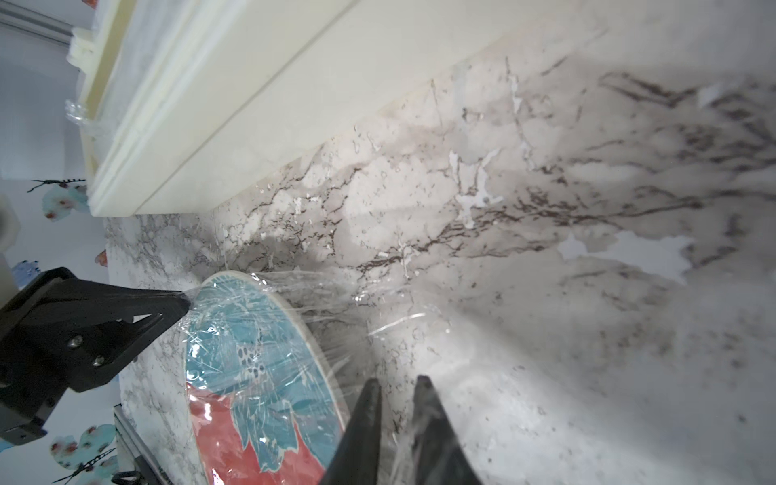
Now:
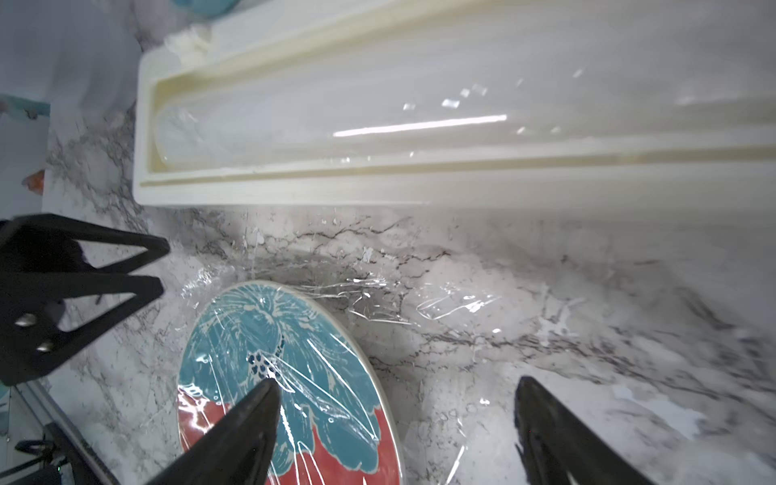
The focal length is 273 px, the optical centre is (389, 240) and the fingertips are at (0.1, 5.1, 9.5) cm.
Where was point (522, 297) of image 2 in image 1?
[434, 181]
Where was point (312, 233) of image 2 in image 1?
[256, 207]
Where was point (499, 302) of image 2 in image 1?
[415, 198]
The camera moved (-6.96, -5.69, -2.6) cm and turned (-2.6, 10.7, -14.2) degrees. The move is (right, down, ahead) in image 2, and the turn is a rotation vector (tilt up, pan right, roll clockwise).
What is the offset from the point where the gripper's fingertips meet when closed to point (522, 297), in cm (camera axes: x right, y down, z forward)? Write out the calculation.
Match in image 1: (434, 181)
Lens distortion: small
Corrected for the turn = (434, 181) rotated by (2.6, -10.7, 14.2) degrees = (398, 176)
Disparity in x = 398 − 522 = -124 px
Pixels from centre = 398 − 389 = 9 px
Depth = (focal length × move right − pixels from centre × move ahead) / disparity = (273 × (-6.96) − 9 × (-2.6)) / (-124) = (-1900.08 − (-23.4)) / (-124) = -1876.68 / (-124) = 15.1 cm
Right of the camera ≈ 7.4 cm
Down from the camera ≈ 3.0 cm
Offset = (right, down, depth) − fingertips = (7.4, 3.0, 15.1) − (0.1, 5.1, 9.5) = (7.3, -2.1, 5.6) cm
Between the fingers? no
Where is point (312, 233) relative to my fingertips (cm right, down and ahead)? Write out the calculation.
Match in image 1: (256, 207)
Lens distortion: small
Corrected for the turn = (256, 207) rotated by (2.6, -10.7, 14.2) degrees = (201, 147)
Disparity in x = 201 − 312 = -111 px
Pixels from centre = 201 − 389 = -188 px
Depth = (focal length × move right − pixels from centre × move ahead) / disparity = (273 × (-6.96) − (-188) × (-2.6)) / (-111) = (-1900.08 − 488.8) / (-111) = -2388.88 / (-111) = 21.5 cm
Right of the camera = (x − centre x) × depth / focal length = (312 − 389) × 21.5 / 273 = -6.1 cm
Down from the camera = (y − centre y) × depth / focal length = (233 − 240) × 21.5 / 273 = -0.6 cm
Offset = (right, down, depth) − fingertips = (-6.1, -0.6, 21.5) − (0.1, 5.1, 9.5) = (-6.2, -5.7, 12.0) cm
Between the fingers? no
